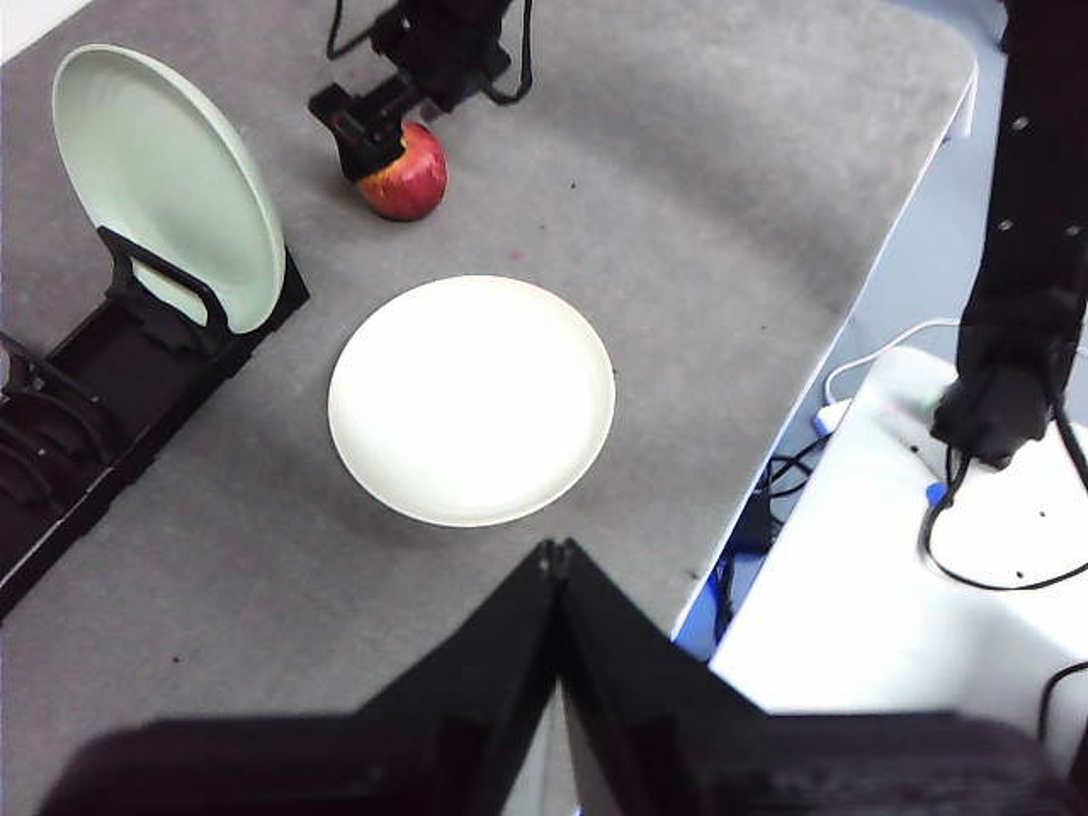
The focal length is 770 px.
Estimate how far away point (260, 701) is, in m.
0.475
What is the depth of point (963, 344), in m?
0.480
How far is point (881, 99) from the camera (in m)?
0.711
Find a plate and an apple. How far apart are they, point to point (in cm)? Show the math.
Plate: pixel (473, 386), depth ≈ 56.4 cm
Apple: pixel (405, 187), depth ≈ 59.7 cm
Offset across the image ≈ 16.4 cm
Depth offset = 59.7 − 56.4 = 3.3 cm
Distance = √(offset across the image² + depth offset²) = √(16.4² + 3.3²) = 16.7 cm
